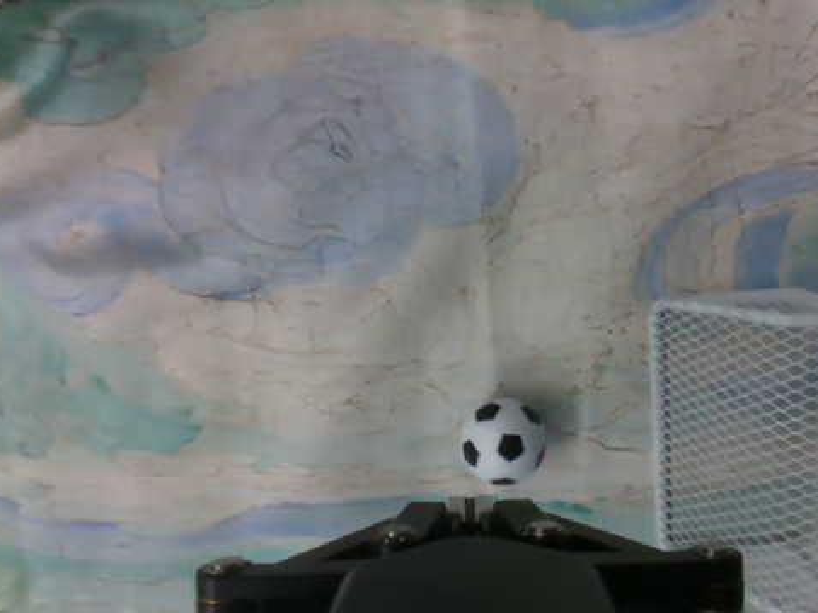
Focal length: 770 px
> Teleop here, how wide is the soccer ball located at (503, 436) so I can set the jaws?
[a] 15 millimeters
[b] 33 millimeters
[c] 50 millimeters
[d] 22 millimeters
b
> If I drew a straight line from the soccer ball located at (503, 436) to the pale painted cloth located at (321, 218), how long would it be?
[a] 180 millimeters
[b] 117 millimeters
b
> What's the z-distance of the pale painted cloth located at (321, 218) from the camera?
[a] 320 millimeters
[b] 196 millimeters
a
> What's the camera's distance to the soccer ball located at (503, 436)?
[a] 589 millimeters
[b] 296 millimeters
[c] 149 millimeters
b
